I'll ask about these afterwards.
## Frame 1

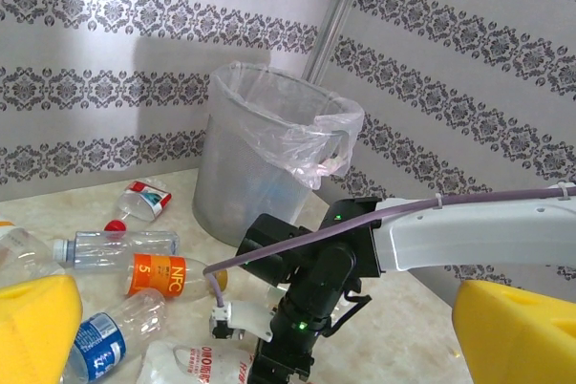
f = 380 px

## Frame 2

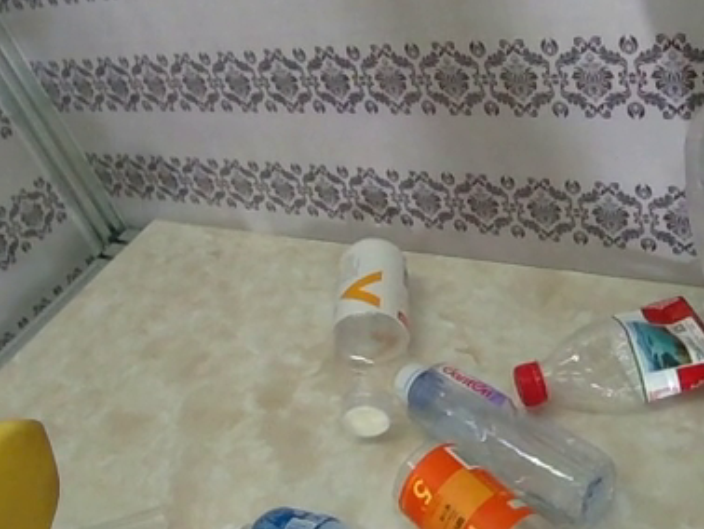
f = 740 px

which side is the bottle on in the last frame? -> right
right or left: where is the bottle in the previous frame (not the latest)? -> left
